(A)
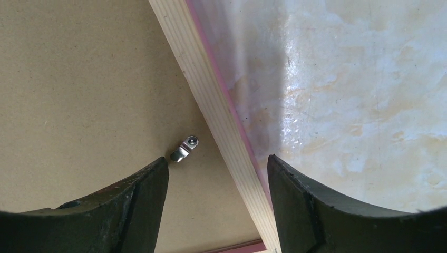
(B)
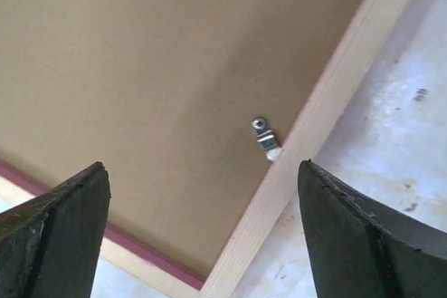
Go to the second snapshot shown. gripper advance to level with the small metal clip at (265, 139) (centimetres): 4
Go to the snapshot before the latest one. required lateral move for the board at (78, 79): left
